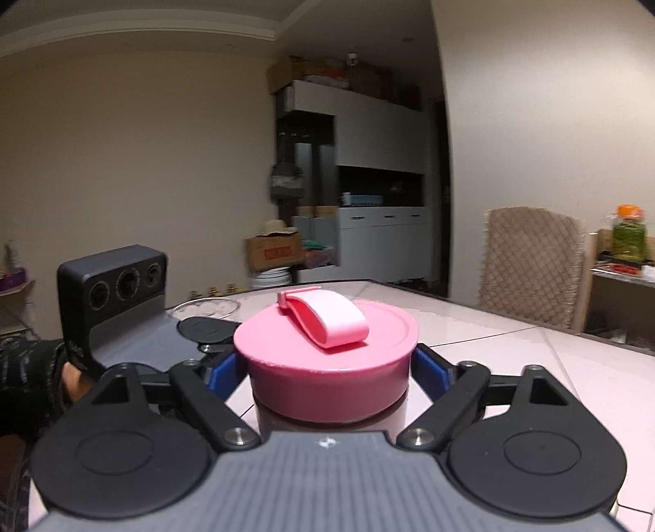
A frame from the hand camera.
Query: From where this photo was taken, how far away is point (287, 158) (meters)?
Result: 2.46 m.
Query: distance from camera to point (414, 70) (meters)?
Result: 2.43 m.
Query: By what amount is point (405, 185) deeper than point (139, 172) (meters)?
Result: 1.27 m.
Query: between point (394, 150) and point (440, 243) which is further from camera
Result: Point (440, 243).
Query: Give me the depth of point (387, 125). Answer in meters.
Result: 2.61 m.
